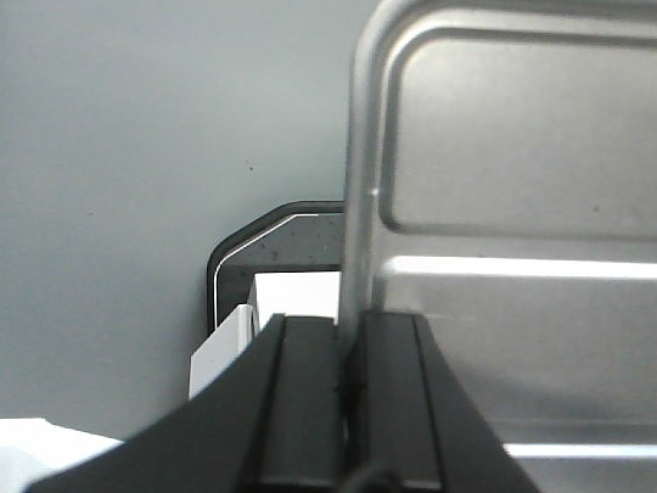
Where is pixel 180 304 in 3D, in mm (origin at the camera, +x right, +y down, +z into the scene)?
(-245, 97, 1009)

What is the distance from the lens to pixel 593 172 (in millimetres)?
121

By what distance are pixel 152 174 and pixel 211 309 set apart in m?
0.226

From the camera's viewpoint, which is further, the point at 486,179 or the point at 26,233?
the point at 26,233

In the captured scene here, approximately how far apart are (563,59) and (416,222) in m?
0.042

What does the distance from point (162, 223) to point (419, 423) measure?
0.890 meters

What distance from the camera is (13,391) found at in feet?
3.408

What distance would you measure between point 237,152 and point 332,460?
88.5cm

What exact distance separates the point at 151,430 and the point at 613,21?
0.358 ft

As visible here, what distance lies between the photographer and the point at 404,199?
0.123m

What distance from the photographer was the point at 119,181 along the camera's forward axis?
88.6cm

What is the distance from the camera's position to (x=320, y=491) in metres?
0.079

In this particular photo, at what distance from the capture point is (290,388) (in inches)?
3.87

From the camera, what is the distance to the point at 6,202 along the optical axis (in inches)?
37.18

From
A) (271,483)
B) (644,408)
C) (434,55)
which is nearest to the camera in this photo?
(271,483)

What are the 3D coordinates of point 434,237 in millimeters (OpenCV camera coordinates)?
(22, -2, 126)

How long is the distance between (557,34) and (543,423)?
0.086m

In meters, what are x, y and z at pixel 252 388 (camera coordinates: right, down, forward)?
(-0.012, 0.022, 0.093)

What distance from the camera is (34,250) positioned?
94.1 cm

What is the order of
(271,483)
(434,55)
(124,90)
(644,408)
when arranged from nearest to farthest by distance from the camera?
(271,483)
(434,55)
(644,408)
(124,90)

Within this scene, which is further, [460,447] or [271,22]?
[271,22]

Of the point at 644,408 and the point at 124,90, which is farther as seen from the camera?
the point at 124,90

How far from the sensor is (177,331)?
102.5cm
